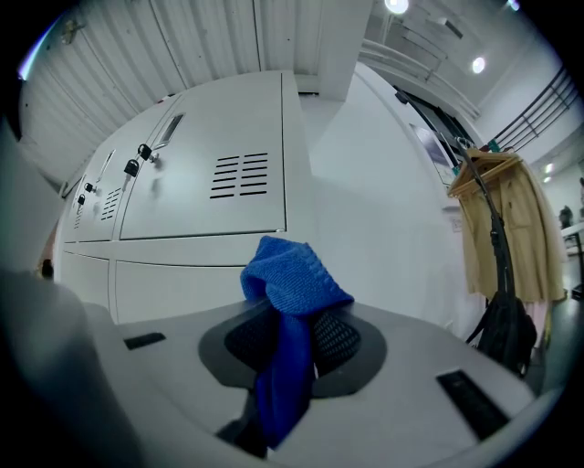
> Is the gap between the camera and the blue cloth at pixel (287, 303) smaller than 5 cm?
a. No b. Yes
a
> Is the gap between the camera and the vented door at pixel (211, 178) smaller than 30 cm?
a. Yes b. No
a
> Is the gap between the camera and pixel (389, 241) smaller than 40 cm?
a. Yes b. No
b
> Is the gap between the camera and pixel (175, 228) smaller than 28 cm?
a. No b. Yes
b
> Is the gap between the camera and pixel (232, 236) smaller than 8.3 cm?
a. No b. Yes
a
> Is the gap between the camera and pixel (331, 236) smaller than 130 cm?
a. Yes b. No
a
